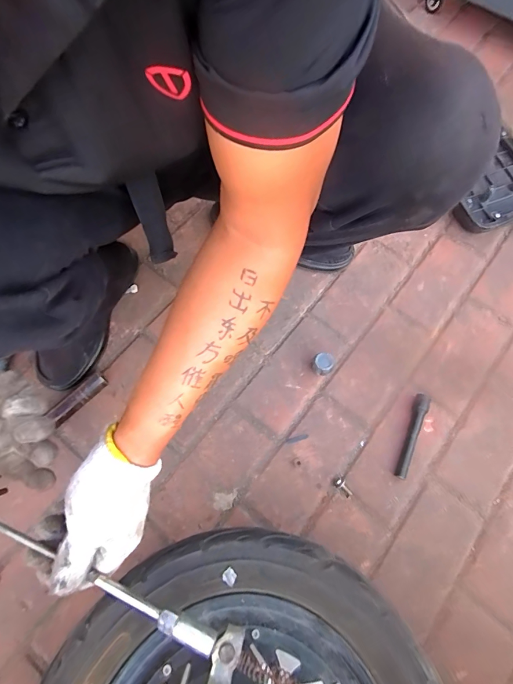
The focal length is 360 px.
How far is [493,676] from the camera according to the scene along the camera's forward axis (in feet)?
1.44

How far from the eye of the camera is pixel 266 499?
0.51 m

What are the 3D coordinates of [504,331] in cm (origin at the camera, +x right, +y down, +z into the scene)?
(42.2, -1.7, 60.0)

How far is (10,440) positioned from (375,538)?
0.47m

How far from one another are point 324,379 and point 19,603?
1.706 feet

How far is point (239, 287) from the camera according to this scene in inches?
11.33

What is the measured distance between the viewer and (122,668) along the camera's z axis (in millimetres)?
319

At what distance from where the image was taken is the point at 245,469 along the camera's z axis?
0.53 meters

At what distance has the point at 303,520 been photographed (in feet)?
1.65

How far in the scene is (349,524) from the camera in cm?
49.5

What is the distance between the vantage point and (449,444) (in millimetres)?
537

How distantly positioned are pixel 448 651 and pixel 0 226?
0.65m

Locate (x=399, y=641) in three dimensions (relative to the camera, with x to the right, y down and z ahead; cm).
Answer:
(13.0, 27.2, 32.2)

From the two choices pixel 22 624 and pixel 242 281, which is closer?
pixel 242 281

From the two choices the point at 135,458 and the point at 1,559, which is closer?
the point at 135,458

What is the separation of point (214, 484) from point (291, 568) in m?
0.19

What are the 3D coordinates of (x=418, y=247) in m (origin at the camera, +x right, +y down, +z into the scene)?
(0.304, -0.176, 0.662)

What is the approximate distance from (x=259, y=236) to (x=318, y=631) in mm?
366

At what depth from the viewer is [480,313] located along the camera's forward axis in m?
0.61

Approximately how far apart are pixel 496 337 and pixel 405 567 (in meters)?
0.39

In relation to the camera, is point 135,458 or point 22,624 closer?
point 135,458

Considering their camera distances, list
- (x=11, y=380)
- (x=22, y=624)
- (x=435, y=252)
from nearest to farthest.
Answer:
(x=11, y=380) < (x=22, y=624) < (x=435, y=252)

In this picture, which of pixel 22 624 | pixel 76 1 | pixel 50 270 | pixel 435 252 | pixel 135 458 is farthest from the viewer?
pixel 435 252
